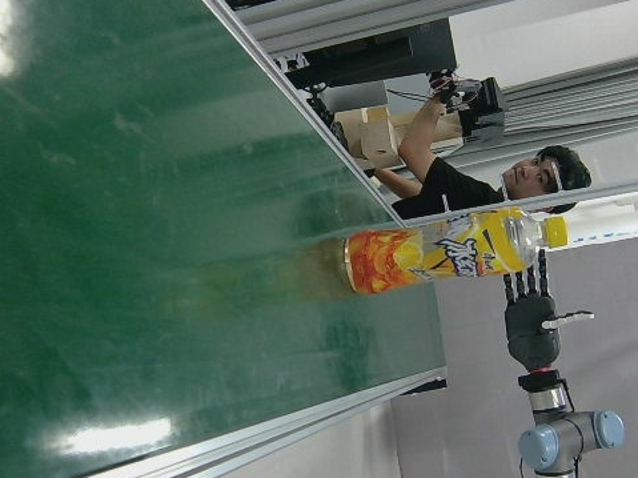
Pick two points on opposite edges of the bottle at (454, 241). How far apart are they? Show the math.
Actual size ~ 6.2 cm
Edges: (451, 219), (460, 276)
Apparent size = sqrt((460 - 451)**2 + (276 - 219)**2) = 58 px
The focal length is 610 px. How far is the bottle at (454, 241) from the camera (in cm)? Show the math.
Distance from the camera = focal length * actual size / apparent size = 610 * 6.2 / 58 = 65.2 cm
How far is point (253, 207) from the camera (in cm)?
40.6
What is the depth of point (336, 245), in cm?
61.9
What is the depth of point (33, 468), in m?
0.18
